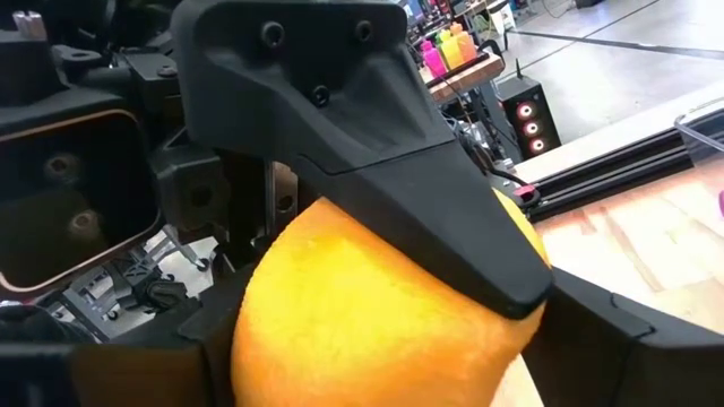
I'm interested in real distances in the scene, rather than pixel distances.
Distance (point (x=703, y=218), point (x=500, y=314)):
42.9 cm
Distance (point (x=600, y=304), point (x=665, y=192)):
45.2 cm
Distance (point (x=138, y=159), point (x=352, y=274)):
6.7 cm
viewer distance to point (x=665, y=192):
40.9 cm
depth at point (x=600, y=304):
7.0 cm
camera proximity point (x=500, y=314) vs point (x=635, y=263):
Point (x=500, y=314)
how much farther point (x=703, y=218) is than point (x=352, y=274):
28.9 cm
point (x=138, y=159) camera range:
9.4 cm
